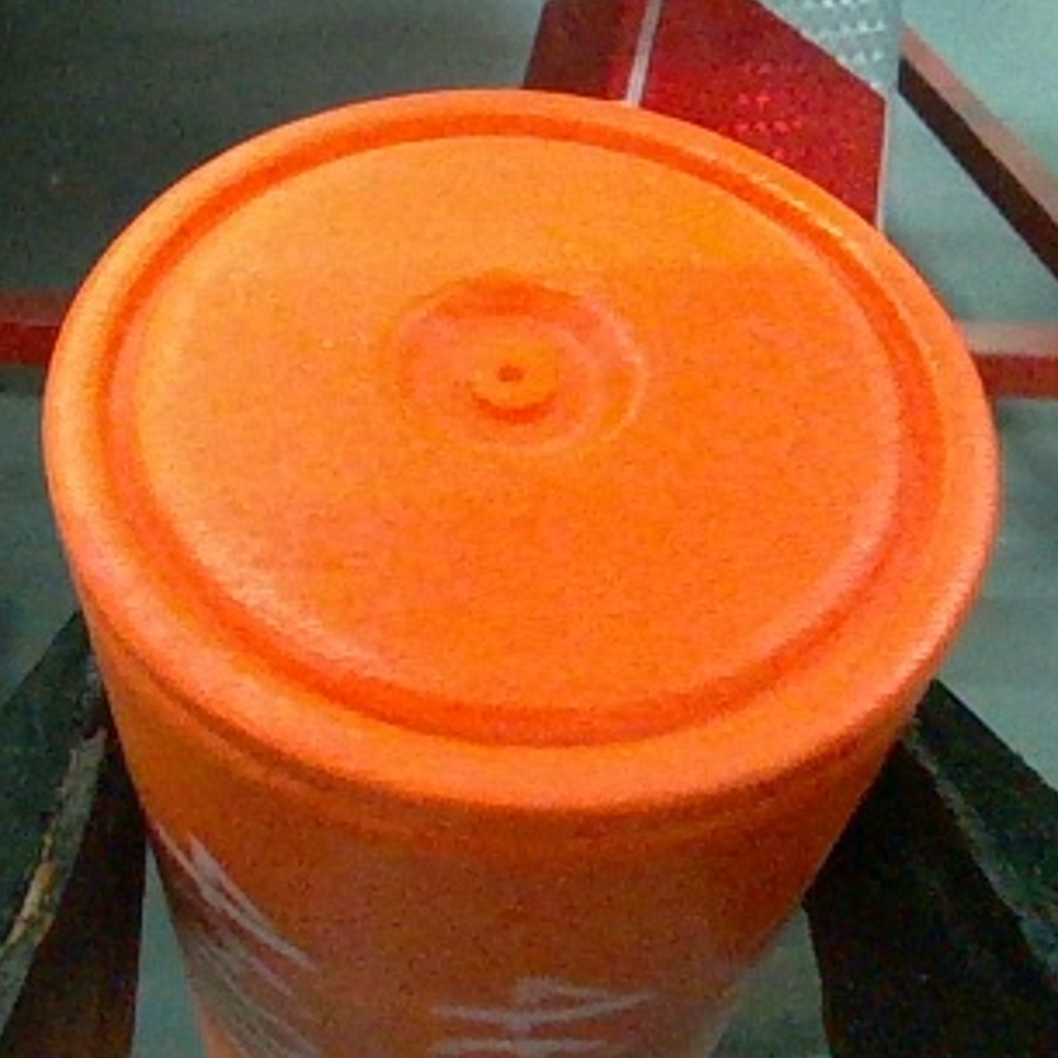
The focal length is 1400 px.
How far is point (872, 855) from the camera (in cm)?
7.6
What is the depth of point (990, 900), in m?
0.067
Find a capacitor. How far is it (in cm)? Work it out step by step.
Pixel: (515, 483)
Edge pixels: (84, 615), (966, 615)
Size in pixels = 966 − 84 = 882 px
True size ≈ 3.9 cm
Depth = focal length × true size / size in pixels = 1400 × 3.9 / 882 = 6.2 cm
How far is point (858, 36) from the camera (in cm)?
54.8
